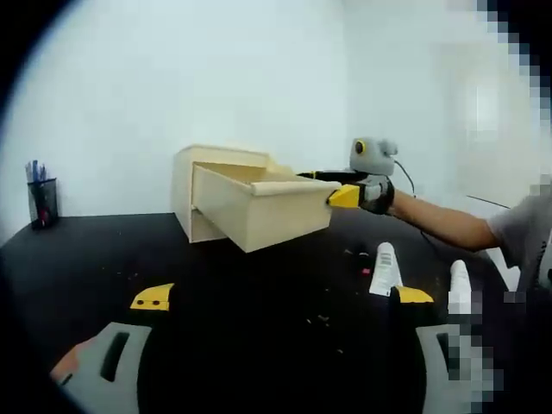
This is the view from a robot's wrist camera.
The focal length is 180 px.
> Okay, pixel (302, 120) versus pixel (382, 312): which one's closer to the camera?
pixel (382, 312)
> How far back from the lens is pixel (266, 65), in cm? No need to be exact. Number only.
47
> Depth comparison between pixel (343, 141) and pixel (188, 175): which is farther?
pixel (343, 141)
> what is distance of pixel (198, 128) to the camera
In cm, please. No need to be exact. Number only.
40
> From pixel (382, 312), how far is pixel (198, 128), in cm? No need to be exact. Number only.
51
